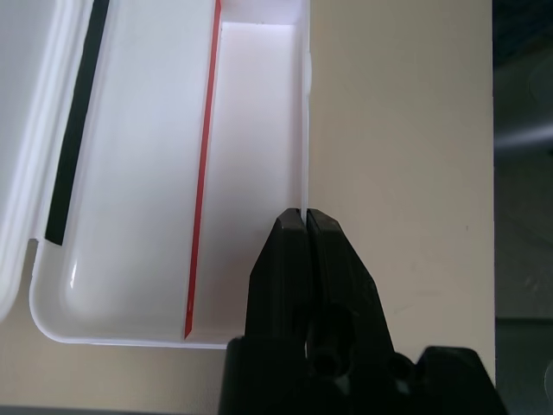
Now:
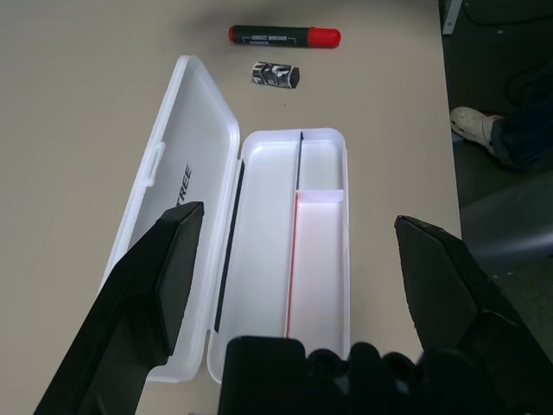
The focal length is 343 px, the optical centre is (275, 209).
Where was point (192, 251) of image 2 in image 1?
on the gripper
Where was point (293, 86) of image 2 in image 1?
out of view
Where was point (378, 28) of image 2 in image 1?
out of view
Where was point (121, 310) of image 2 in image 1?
on the gripper
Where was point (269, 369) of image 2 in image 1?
on the gripper
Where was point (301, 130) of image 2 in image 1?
out of view
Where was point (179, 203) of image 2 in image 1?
out of view
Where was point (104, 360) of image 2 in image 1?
on the gripper
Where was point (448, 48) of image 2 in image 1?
out of view
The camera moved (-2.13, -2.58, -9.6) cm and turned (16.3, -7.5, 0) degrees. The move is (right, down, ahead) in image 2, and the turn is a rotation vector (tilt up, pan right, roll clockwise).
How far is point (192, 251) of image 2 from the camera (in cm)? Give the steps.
Same point in image 1: it moves with the camera, so can't triangulate
Estimated depth ≈ 11.3 cm
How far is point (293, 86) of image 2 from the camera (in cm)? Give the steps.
Same point in image 1: out of view, so can't triangulate
Estimated depth ≈ 33.3 cm
